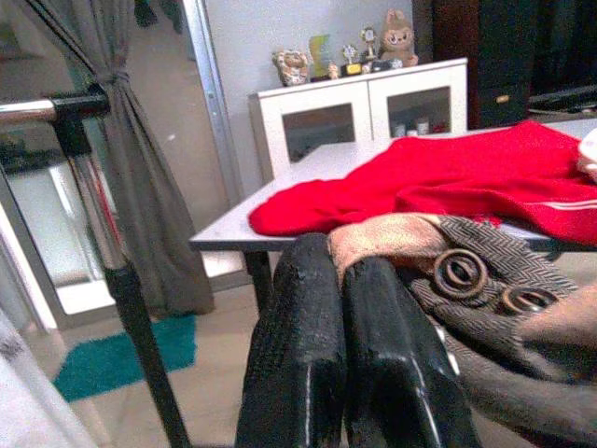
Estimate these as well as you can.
> depth of point (548, 151)
Use inches. Tell me briefly.
25 inches, roughly.
> How far into the scene is point (429, 190), counting from the camera, in inches? Tell me briefly.
Looks like 18 inches.
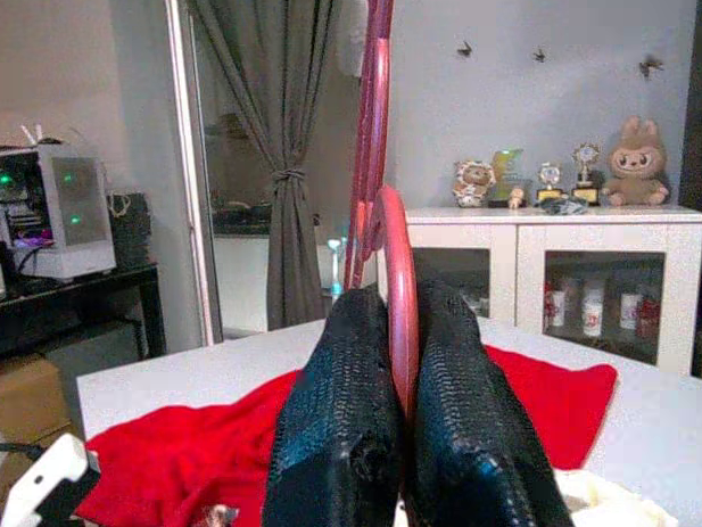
> depth of point (519, 297)
Use inches. Tell me briefly.
44 inches, roughly.
> How far into the scene is point (397, 321), counting from the camera, in inches? Tell me briefly.
Looks like 3 inches.
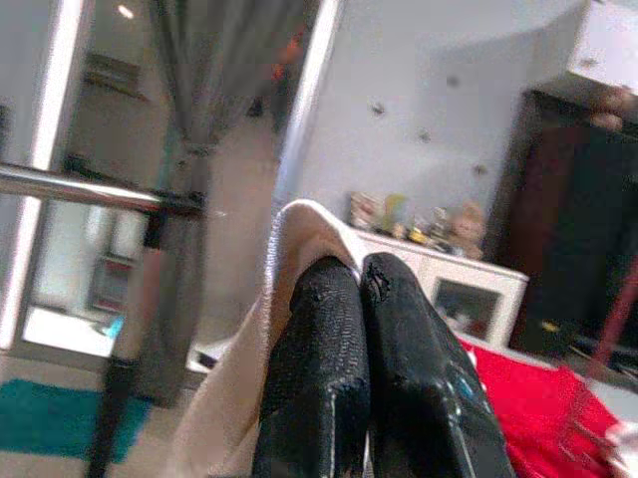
> depth of point (278, 264)
Use inches. Tell me briefly.
3 inches, roughly.
> How far into the scene is point (596, 462), counting from the camera, in inches? Tell me briefly.
Looks like 20 inches.
